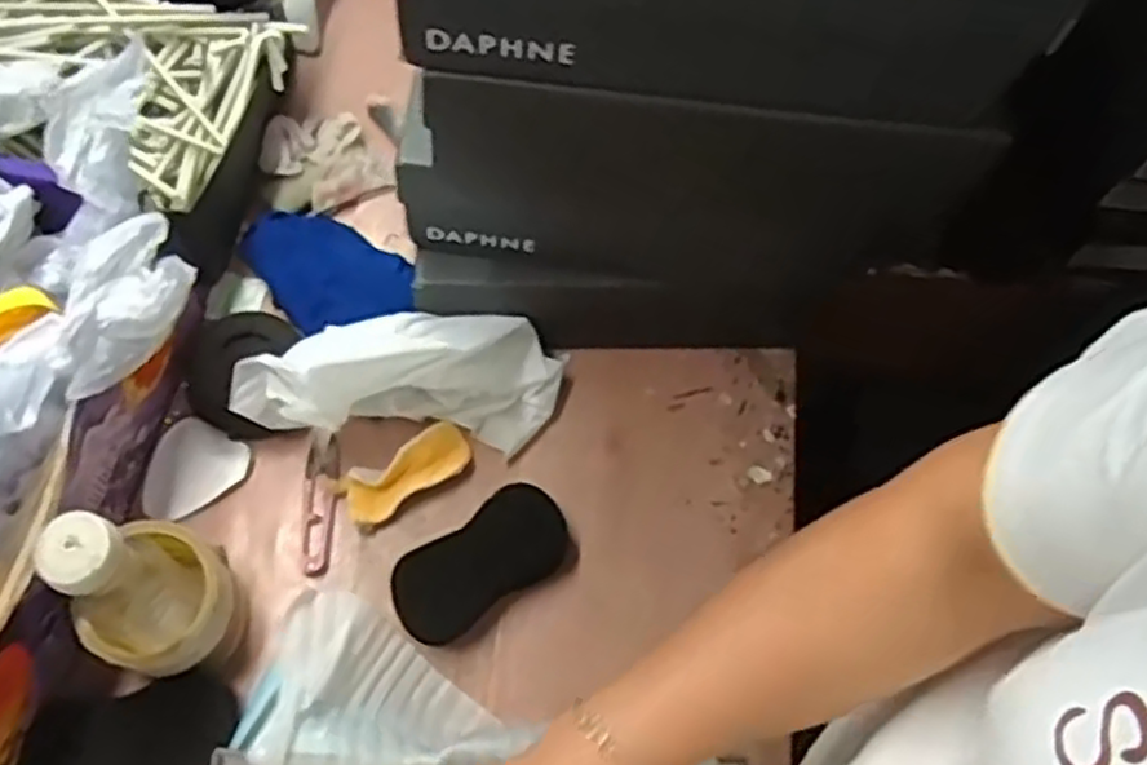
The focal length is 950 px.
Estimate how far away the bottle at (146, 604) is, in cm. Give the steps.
Edges: (35, 573), (232, 573)
True size ≈ 11.7 cm
Size in the image = 232 − 35 = 197 px
Depth = focal length × true size ÷ size in the image = 950 × 11.7 ÷ 197 = 56.4 cm
